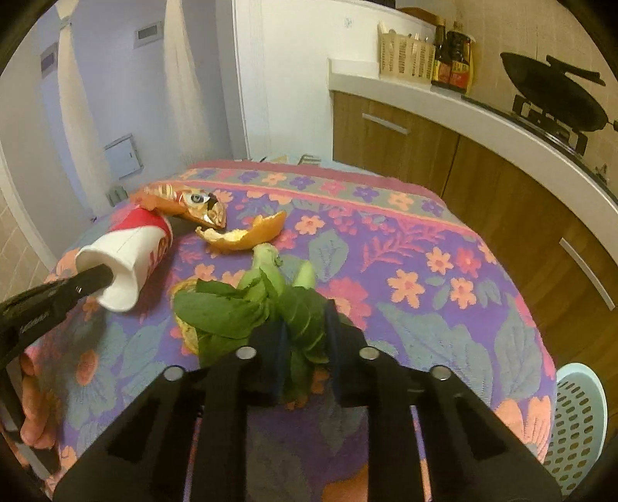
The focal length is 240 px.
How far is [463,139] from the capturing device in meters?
0.30

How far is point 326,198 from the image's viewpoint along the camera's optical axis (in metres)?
0.25

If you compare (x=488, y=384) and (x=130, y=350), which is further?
(x=130, y=350)

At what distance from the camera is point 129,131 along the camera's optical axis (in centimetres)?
127.1

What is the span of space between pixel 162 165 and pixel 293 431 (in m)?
1.97

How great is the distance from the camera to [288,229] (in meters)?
0.22

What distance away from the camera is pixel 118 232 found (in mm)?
133

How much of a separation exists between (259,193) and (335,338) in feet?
0.71

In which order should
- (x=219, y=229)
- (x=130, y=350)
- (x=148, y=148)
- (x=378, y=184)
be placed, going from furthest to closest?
(x=148, y=148) → (x=378, y=184) → (x=219, y=229) → (x=130, y=350)

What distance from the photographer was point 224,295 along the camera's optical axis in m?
0.12

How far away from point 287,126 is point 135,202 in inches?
19.78

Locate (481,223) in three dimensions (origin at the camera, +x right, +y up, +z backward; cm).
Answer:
(29.6, 4.7, -32.7)

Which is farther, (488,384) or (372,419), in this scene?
(488,384)

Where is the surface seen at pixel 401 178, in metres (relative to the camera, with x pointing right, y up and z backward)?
(0.204, 0.159, -0.474)

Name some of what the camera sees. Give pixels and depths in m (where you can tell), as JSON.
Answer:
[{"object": "light blue perforated basket", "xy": [576, 420]}, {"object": "orange snack wrapper", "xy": [189, 204], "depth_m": 0.209}, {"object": "wicker basket", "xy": [405, 58], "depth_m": 0.463}, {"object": "kitchen counter", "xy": [501, 128]}]

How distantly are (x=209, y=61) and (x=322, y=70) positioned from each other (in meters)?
0.44

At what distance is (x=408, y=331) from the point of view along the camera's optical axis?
0.465 feet

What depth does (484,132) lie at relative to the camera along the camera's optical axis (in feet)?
0.81
